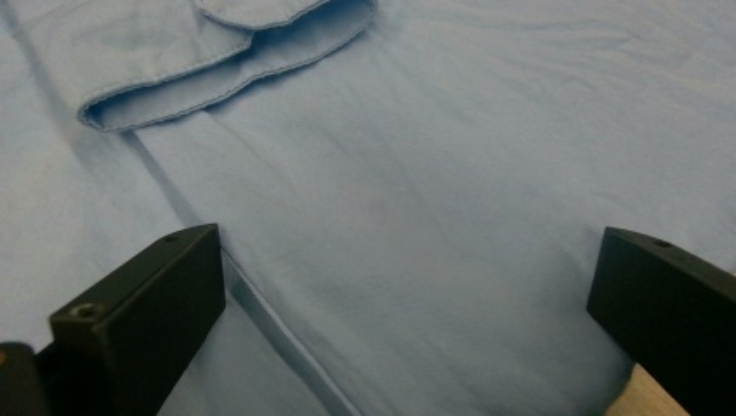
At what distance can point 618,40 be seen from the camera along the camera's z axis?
0.158 meters

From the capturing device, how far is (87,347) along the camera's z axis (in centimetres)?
5.4

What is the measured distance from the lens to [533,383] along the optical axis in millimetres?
88

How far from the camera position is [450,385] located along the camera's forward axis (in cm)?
8.9

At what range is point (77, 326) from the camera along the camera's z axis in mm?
54

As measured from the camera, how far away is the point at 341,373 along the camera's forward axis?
0.294 ft

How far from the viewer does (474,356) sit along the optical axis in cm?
9.1

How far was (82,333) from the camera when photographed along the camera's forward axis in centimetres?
5.4
